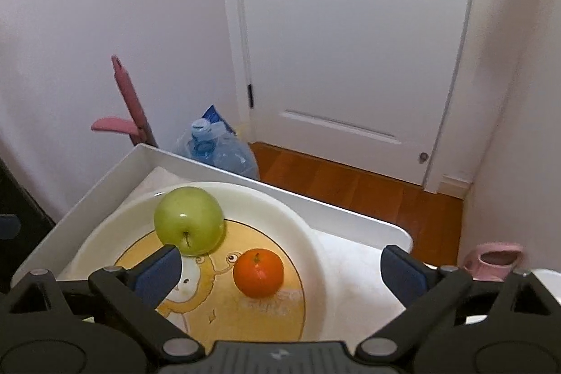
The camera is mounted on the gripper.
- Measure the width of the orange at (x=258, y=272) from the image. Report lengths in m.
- 0.036 m.
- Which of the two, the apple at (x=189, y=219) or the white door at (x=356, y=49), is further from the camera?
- The white door.
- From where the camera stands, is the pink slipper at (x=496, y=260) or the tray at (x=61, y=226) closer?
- The tray.
